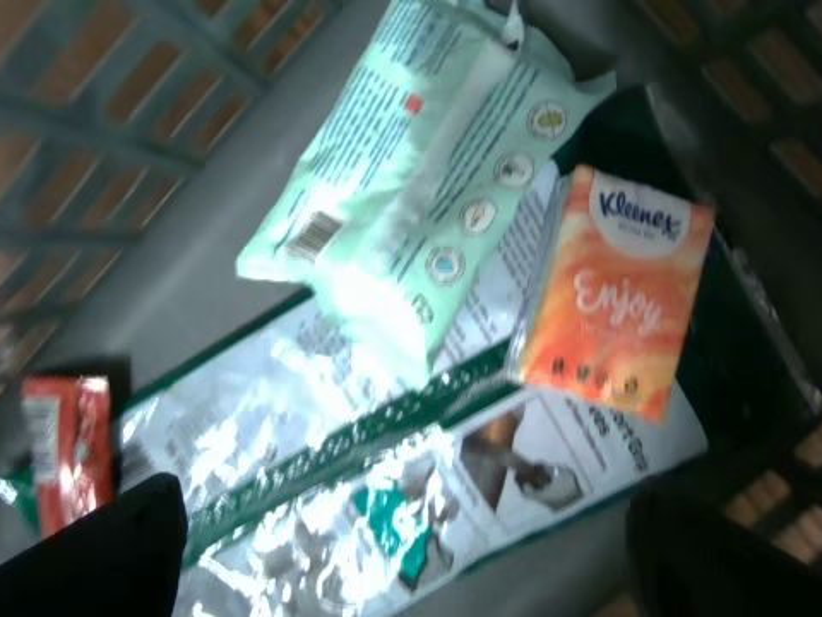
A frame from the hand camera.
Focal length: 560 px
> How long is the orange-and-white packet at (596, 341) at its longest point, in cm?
~7.1 centimeters.
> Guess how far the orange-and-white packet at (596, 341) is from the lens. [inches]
~6.9 inches.
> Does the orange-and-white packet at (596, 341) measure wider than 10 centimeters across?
No.
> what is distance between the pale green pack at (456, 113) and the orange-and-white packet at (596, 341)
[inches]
~3.4 inches.
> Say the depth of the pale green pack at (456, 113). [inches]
~7.2 inches.
